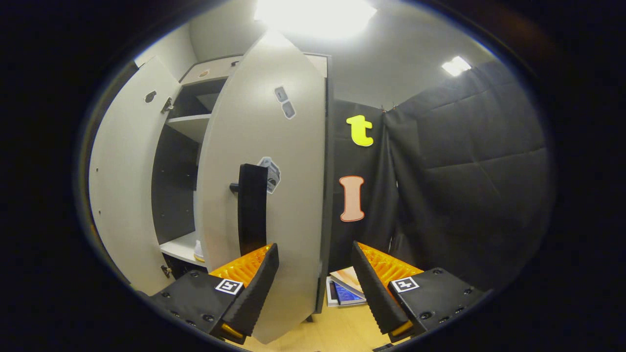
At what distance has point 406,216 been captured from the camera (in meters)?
0.82

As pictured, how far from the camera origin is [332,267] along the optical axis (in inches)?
33.66

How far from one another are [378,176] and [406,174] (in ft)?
0.65

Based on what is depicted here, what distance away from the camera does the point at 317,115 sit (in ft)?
1.11

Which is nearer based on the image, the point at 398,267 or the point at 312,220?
the point at 398,267

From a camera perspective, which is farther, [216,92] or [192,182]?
[192,182]

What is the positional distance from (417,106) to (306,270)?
1.09 m

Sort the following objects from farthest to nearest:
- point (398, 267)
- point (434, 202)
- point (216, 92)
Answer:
point (434, 202) > point (216, 92) > point (398, 267)

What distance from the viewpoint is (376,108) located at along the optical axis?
3.426ft

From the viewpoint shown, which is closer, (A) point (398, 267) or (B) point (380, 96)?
(A) point (398, 267)

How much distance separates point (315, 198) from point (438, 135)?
75.2 cm

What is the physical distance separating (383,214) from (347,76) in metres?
1.25

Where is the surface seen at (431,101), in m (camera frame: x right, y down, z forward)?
(0.681, -0.513, 0.600)

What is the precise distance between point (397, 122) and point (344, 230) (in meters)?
0.89

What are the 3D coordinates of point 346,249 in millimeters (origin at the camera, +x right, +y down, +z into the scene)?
(207, 503, 885)

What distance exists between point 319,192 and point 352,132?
2.663 feet

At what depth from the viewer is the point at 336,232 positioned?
88.7cm

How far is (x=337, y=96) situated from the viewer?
3.309 feet

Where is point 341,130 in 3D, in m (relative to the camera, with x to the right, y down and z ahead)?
(0.178, -0.373, 0.982)

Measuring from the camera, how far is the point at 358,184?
95.5 centimetres

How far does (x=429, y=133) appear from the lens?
644 millimetres

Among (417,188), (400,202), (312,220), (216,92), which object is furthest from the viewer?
(400,202)

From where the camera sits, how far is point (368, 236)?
921 mm
